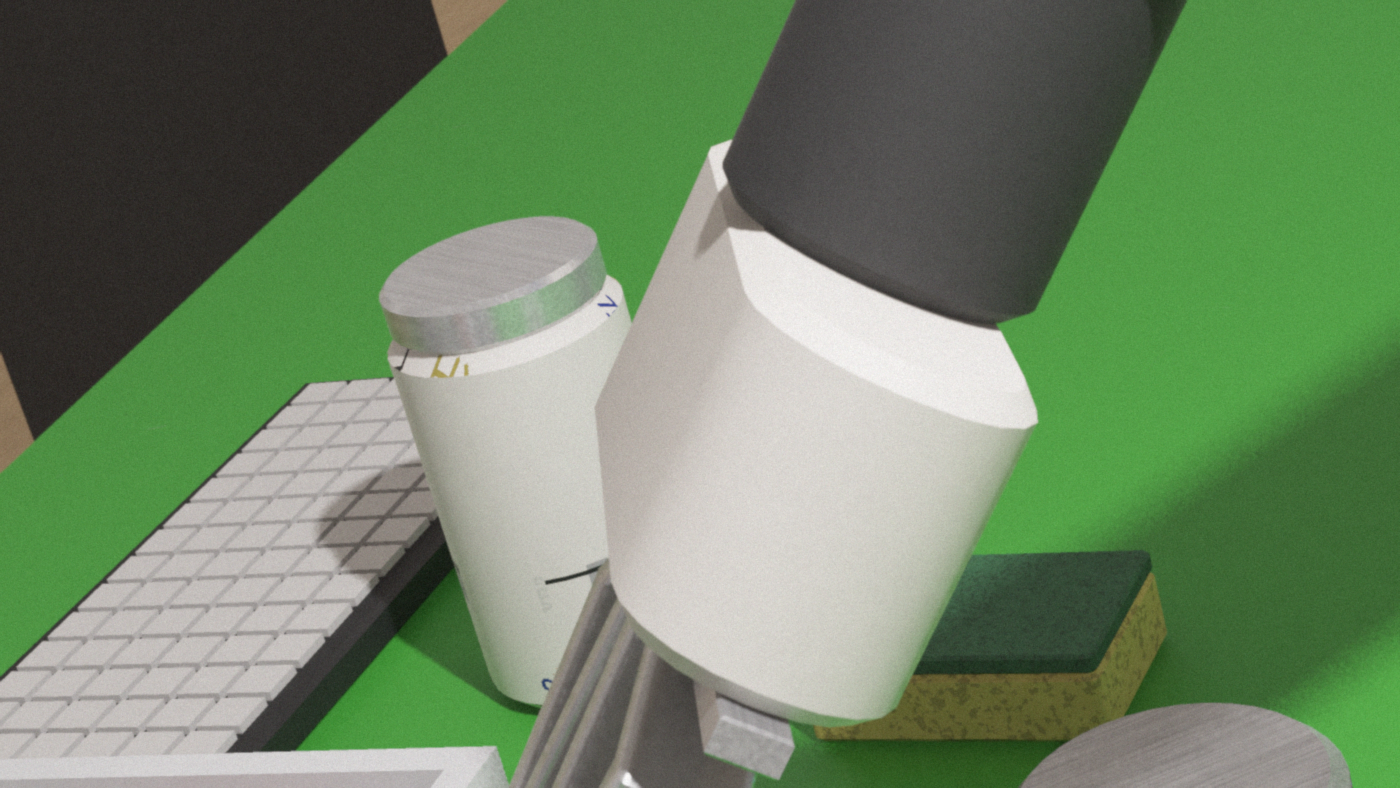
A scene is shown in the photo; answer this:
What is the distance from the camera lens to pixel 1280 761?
2.459ft

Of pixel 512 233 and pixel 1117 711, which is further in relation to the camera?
pixel 512 233

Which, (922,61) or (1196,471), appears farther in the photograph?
(1196,471)

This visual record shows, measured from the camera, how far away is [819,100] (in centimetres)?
42.1

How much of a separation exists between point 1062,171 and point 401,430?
2.381 feet

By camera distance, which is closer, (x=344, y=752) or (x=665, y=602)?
(x=665, y=602)

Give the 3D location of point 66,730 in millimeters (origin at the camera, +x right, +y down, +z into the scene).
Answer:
(-199, 106, 978)

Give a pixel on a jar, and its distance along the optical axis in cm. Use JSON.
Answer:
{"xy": [512, 424], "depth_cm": 89.3}

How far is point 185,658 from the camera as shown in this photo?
100.1 centimetres

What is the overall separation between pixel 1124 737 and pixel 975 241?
0.379m

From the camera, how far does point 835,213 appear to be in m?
0.420

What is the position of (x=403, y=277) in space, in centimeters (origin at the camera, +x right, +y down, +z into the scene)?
(-8.7, -3.4, 91.6)

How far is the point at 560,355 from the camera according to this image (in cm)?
88.9

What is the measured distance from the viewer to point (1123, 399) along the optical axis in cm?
103.8

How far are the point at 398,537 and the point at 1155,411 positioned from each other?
0.255 metres

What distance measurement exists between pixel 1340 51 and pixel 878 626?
0.932 m

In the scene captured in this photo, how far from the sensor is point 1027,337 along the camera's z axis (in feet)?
3.624

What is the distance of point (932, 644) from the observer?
0.860 metres
